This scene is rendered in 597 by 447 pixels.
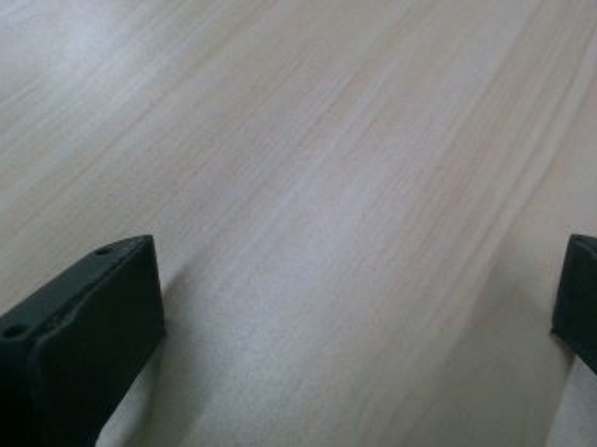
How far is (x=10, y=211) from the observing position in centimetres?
11.6

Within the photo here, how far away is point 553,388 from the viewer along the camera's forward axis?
8.9 cm

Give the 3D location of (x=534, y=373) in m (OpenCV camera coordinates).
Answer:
(0.055, 0.035, 0.091)

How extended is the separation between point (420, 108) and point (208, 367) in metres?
0.098

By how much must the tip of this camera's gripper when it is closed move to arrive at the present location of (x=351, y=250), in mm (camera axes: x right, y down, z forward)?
(-1, 0, -6)

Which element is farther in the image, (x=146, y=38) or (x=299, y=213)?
(x=146, y=38)

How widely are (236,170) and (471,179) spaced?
68 millimetres

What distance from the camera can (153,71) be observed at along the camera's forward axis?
0.138 metres

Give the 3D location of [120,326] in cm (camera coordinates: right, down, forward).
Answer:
(-3.1, 1.8, 7.1)

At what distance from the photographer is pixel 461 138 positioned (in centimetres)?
12.2

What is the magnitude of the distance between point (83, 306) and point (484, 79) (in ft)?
0.434

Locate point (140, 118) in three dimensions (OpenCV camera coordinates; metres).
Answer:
(-0.049, -0.033, 0.129)

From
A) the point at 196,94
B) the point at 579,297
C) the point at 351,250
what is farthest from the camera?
the point at 196,94

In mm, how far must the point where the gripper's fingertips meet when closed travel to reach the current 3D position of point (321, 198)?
17

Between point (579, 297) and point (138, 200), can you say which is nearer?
point (579, 297)

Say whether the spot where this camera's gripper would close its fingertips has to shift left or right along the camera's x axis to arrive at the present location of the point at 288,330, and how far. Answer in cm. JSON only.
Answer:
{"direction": "left", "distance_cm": 1.7}

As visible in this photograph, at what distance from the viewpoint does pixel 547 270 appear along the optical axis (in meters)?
0.102

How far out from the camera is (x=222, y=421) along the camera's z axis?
9.0 cm

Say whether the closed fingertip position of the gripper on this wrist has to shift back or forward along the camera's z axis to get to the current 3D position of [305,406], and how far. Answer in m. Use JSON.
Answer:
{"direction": "back", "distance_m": 0.022}

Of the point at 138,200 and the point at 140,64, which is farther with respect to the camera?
the point at 140,64

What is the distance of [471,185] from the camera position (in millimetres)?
114

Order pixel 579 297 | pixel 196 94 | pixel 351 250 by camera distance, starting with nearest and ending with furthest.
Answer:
pixel 579 297 < pixel 351 250 < pixel 196 94

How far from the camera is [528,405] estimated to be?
0.290 ft

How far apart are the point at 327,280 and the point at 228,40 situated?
95 millimetres

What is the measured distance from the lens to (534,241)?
10.6 centimetres

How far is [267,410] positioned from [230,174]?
2.53 inches

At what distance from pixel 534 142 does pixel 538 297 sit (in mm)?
50
